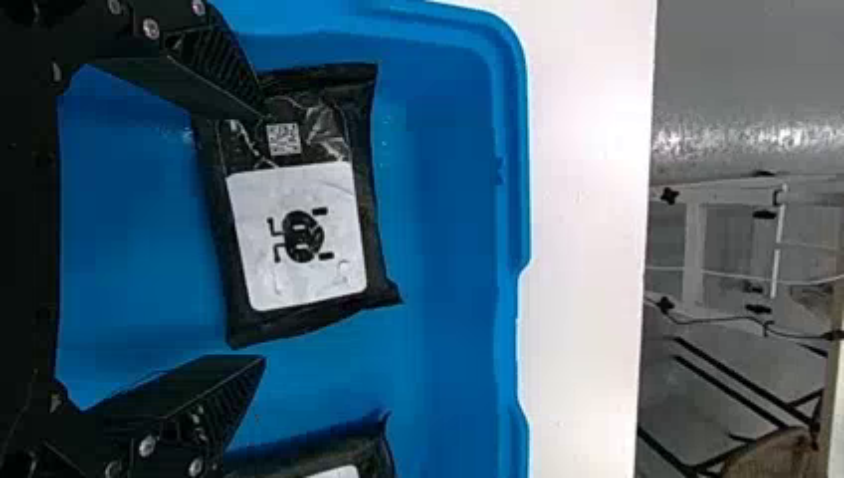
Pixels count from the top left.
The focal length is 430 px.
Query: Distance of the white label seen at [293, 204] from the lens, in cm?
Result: Roughly 20.5 centimeters.
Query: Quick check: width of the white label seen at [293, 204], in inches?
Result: Roughly 2.2 inches.
